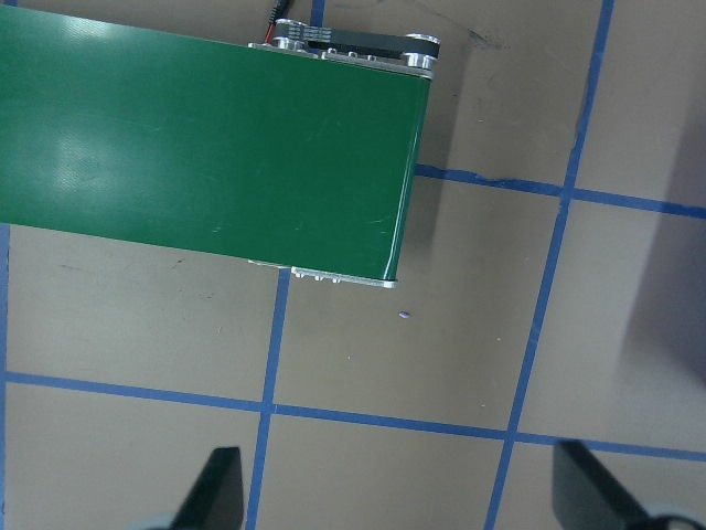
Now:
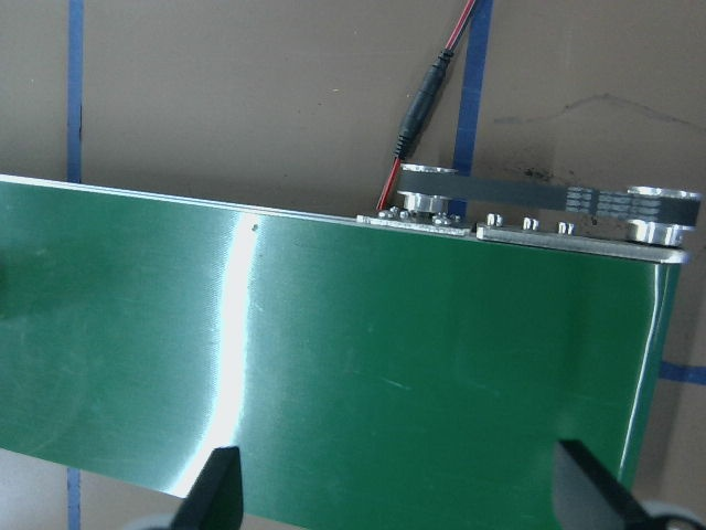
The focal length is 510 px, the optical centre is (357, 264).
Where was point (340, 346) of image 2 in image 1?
[236, 128]
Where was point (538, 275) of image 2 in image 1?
[356, 83]
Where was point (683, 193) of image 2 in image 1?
[431, 38]
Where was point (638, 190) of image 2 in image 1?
[409, 35]
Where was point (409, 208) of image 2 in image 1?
[281, 47]
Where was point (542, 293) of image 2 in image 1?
[358, 93]
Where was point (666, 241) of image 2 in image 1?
[423, 65]
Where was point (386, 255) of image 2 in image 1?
[267, 68]
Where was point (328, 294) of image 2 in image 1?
[228, 93]
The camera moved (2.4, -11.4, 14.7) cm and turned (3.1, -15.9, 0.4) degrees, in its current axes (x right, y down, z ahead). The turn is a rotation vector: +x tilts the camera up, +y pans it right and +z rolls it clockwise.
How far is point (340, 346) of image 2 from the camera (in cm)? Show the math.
Same point in image 1: (236, 128)
Lens distortion: small
Without the rotation = (236, 128) rotated by (-3.1, 15.9, -0.4) degrees = (380, 161)
Disparity in y = 161 - 346 = -185 px
Pixels from centre = 161 - 264 = -103 px
Depth = (focal length * move down - pixels from centre * move ahead) / disparity = (510 * (-11.4) - (-103) * 14.7) / (-185) = (-5814 - (-1514.1)) / (-185) = -4299.9 / (-185) = 23.2 cm
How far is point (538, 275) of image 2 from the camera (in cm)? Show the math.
Same point in image 1: (356, 83)
Lens distortion: small
Without the rotation = (356, 83) rotated by (-3.1, 15.9, -0.4) degrees = (499, 107)
Disparity in y = 107 - 275 = -168 px
Pixels from centre = 107 - 264 = -157 px
Depth = (focal length * move down - pixels from centre * move ahead) / disparity = (510 * (-11.4) - (-157) * 14.7) / (-168) = (-5814 - (-2307.9)) / (-168) = -3506.1 / (-168) = 20.9 cm
